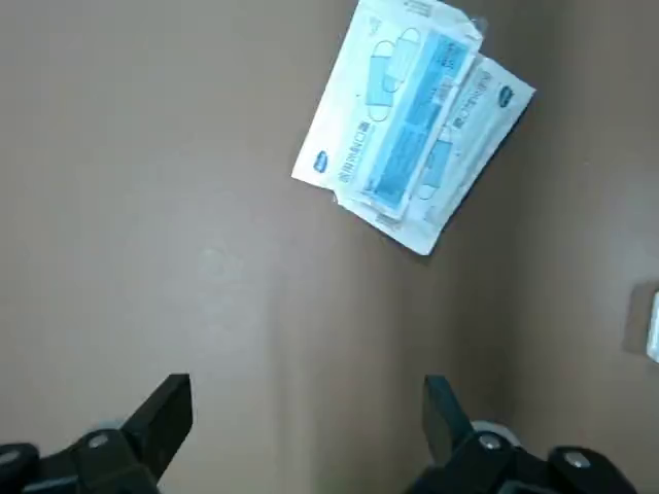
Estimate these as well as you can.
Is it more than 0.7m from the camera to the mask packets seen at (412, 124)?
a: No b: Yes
a
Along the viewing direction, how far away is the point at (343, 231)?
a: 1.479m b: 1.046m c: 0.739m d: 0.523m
d
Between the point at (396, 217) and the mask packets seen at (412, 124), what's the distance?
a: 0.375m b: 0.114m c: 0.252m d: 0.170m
b
